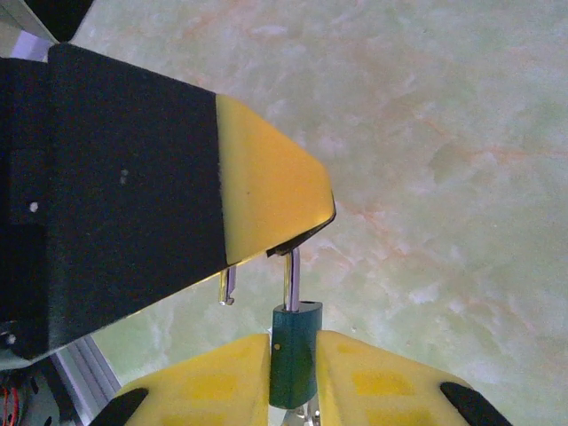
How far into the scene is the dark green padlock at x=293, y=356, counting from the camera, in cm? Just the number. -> 8.7
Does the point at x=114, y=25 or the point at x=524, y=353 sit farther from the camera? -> point at x=114, y=25
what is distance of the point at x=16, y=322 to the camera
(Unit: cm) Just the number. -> 6.6
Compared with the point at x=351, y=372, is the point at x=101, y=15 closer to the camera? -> no
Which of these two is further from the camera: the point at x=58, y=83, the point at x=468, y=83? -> point at x=468, y=83
